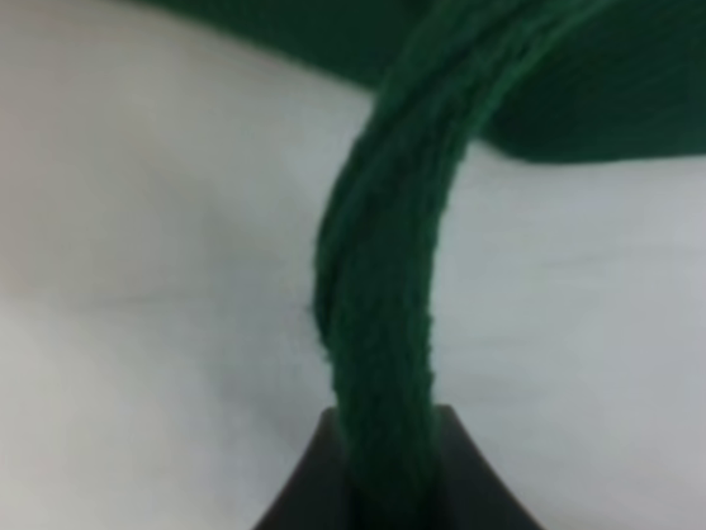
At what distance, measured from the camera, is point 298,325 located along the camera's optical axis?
0.547ft

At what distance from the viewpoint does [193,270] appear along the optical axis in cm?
16.4

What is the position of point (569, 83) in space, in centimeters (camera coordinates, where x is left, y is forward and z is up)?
(-3.9, 14.1, 3.3)

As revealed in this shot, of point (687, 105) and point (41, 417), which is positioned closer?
point (687, 105)

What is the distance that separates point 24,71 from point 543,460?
0.136m

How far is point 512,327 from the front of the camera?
165mm

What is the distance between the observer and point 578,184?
0.509 ft

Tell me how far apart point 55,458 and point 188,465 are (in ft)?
0.101

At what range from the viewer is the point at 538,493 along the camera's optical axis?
177 mm

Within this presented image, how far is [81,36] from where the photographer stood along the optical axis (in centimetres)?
15.0

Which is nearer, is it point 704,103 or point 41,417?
point 704,103

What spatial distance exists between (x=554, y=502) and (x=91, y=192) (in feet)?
0.404

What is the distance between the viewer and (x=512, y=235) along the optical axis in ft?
0.521

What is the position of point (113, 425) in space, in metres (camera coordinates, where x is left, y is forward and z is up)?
(0.054, 0.176, -0.036)

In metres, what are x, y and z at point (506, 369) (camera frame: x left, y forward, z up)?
(-0.033, 0.168, -0.023)

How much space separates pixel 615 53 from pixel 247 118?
70 millimetres

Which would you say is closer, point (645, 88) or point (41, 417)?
point (645, 88)

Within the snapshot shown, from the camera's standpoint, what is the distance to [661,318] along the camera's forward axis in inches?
6.41

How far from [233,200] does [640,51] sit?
0.270 feet

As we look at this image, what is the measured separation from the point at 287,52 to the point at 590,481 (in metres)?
0.115

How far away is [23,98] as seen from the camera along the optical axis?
15.4 centimetres
